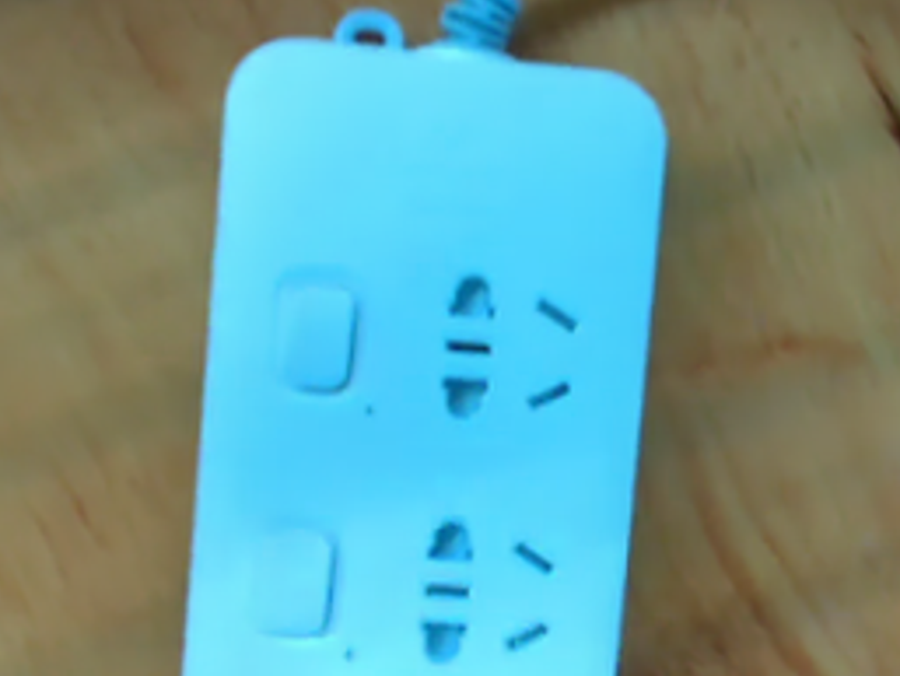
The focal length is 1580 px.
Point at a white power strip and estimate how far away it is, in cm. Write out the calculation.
Location: (442, 176)
Edges: (204, 428), (634, 461)
Size in pixels = √((634 − 204)² + (461 − 428)²) = 431 px
Real size ≈ 7.3 cm
Distance = focal length × real size / size in pixels = 1580 × 7.3 / 431 = 26.8 cm
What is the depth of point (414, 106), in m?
0.263
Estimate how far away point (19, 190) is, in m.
0.289
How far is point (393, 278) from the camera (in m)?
0.266
